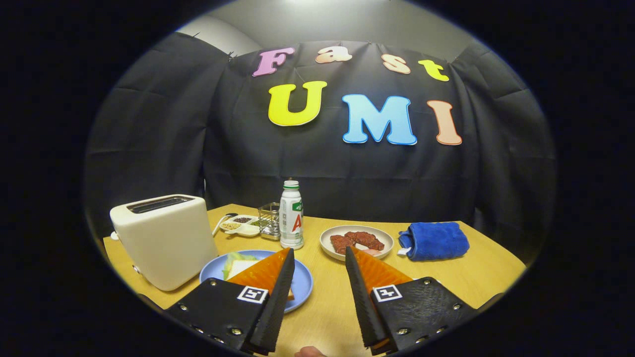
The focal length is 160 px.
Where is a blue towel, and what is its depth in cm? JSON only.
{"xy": [437, 239], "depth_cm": 30.7}
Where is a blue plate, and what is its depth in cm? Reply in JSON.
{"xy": [212, 269], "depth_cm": 20.3}
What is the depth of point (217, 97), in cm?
76.4
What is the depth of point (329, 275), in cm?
29.2
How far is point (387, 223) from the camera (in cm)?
63.1
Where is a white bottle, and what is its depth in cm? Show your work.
Position in the image: (291, 209)
Opposite edges: (278, 215), (302, 214)
Size in pixels = √((302 - 278)² + (215 - 214)²) = 24 px
Real size ≈ 6.4 cm
Depth = focal length × real size / size in pixels = 160 × 6.4 / 24 = 42.7 cm
